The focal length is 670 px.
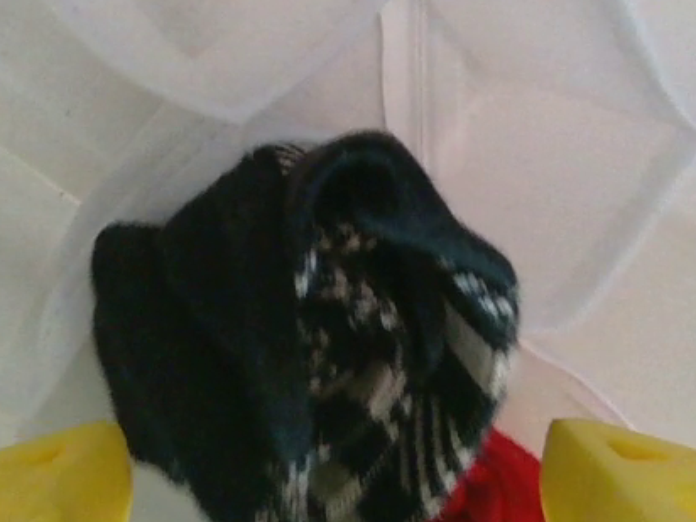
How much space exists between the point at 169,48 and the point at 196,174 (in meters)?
0.038

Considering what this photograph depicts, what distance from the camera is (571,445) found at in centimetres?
8.6

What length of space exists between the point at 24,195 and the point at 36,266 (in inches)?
0.88

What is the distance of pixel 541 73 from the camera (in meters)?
0.219

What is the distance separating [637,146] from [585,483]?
193mm

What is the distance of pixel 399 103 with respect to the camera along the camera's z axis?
0.682 feet

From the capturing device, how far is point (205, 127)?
0.192 m

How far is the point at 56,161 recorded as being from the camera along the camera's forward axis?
183 millimetres

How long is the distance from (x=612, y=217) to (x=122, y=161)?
17.9cm

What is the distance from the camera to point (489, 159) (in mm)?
227

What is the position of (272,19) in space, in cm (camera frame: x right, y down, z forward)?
(-2.2, -6.9, 18.5)

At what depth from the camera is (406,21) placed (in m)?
0.197

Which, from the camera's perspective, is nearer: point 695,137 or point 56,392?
point 56,392

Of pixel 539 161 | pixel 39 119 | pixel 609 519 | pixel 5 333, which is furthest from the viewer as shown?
pixel 539 161

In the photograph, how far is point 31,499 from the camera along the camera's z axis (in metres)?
0.070

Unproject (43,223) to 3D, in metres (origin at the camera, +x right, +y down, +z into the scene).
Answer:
(-0.089, -0.011, 0.189)

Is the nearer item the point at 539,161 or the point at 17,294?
the point at 17,294

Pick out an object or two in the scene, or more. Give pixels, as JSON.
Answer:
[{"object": "striped sock", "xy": [323, 343]}]
